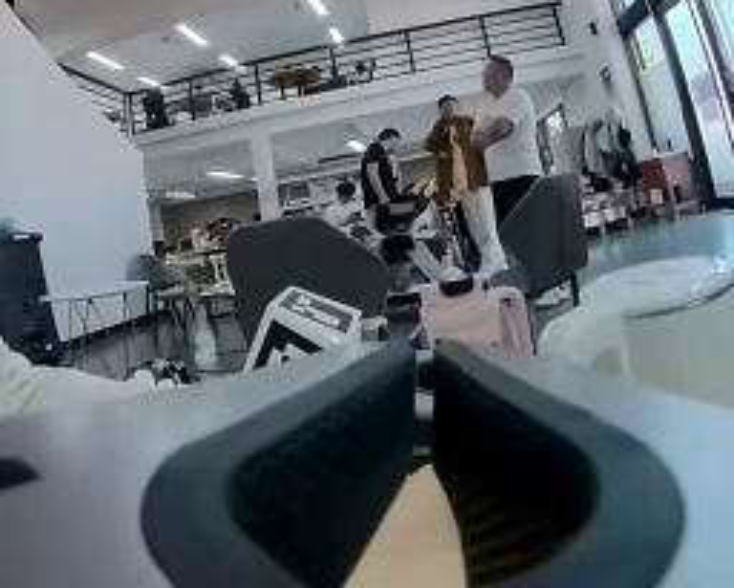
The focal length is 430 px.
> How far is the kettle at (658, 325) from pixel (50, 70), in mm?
Roughly 4955 mm.
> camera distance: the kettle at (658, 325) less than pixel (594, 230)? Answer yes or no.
yes
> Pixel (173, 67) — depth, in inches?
243.0 in, roughly.
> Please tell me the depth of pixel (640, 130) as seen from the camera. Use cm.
Estimated at 476.5 cm.
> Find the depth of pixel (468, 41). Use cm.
I'd say 548.1 cm.
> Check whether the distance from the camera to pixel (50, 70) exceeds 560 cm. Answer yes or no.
no
